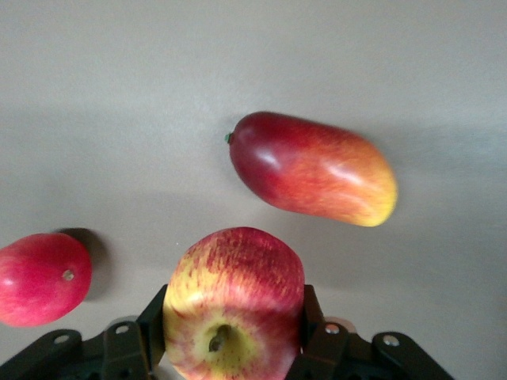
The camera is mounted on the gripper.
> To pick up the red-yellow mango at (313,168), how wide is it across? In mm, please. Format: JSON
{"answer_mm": 61}
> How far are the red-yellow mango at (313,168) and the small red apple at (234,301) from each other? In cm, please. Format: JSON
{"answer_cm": 10}
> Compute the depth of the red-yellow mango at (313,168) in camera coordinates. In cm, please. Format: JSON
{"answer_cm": 19}
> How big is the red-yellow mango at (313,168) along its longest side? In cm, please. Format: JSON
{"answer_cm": 12}
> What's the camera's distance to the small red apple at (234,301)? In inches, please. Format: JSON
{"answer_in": 5}
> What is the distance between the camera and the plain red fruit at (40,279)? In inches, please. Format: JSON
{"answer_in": 9}
